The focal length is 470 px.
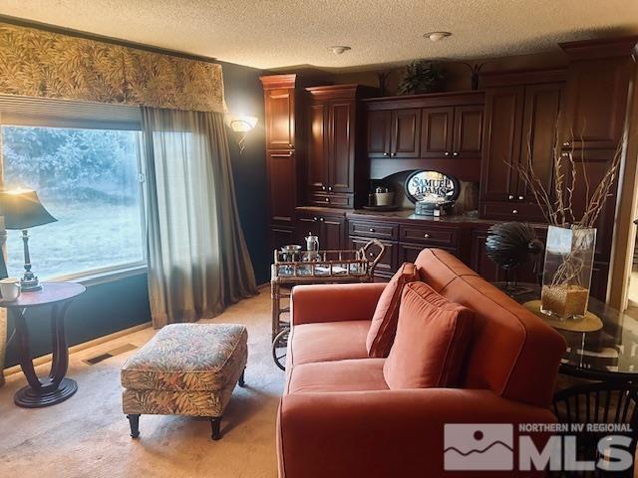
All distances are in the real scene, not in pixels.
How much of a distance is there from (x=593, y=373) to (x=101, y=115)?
3586mm

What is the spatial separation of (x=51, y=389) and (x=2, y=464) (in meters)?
0.66

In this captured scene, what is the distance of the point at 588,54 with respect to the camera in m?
3.47

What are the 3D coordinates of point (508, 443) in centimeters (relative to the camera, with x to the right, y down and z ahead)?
(64, 70, 159)

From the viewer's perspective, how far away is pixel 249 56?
4203mm

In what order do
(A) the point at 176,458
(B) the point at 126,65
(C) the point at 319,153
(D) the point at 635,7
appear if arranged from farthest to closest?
(C) the point at 319,153 > (B) the point at 126,65 > (D) the point at 635,7 > (A) the point at 176,458

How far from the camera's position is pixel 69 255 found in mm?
3635

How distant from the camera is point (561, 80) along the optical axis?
3709 millimetres

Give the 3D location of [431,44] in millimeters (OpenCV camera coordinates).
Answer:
(900, -1563, 3754)

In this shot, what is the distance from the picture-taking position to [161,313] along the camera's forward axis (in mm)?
4121

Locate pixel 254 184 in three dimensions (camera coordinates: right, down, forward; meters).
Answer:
(-0.70, -0.59, 5.09)

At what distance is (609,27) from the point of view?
3234 millimetres

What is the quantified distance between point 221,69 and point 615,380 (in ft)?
13.1

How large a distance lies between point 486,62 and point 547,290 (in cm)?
288

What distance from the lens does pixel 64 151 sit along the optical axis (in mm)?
3514

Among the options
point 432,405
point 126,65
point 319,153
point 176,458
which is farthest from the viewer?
point 319,153

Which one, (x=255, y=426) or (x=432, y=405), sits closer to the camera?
(x=432, y=405)

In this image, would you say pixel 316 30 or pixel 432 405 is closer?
pixel 432 405

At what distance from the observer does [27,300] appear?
2.81 metres

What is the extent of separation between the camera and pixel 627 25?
3.18 meters

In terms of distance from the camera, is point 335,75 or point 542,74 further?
point 335,75

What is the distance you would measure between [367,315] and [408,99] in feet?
8.21

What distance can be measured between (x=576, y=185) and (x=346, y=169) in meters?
2.12
